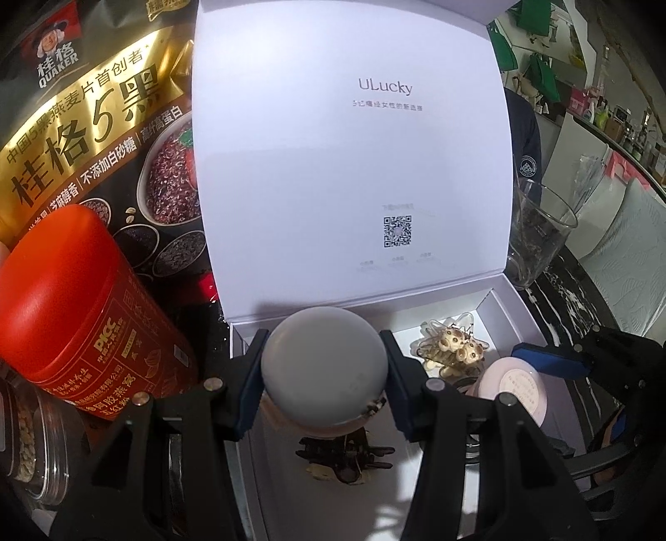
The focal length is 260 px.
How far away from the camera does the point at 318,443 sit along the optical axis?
0.396 feet

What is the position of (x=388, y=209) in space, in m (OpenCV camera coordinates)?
(0.037, -0.034, 0.145)

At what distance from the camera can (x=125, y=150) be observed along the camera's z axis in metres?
0.11

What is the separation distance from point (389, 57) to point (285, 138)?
85 mm

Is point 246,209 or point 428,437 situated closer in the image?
point 428,437

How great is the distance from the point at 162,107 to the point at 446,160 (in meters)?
0.18

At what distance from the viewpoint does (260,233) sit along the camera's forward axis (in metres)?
0.14

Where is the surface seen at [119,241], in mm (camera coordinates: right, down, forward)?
(-137, -16, 129)

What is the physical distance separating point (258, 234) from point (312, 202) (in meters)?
0.04

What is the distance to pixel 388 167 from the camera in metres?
0.14

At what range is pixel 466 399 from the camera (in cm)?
6.9

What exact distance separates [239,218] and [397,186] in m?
0.09

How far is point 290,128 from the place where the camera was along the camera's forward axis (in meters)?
0.12

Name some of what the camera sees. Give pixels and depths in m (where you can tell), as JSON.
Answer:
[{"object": "red tin", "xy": [83, 316]}, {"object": "box lid", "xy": [354, 167], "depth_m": 0.133}, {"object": "grey round case", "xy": [325, 375], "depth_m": 0.083}, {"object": "Quaker oat bag", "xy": [96, 125]}, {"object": "open white box", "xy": [520, 318], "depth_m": 0.164}]

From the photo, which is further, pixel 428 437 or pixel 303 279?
pixel 303 279

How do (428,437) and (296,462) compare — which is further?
(296,462)

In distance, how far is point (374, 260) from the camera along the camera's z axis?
154 mm

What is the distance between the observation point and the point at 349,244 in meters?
0.15
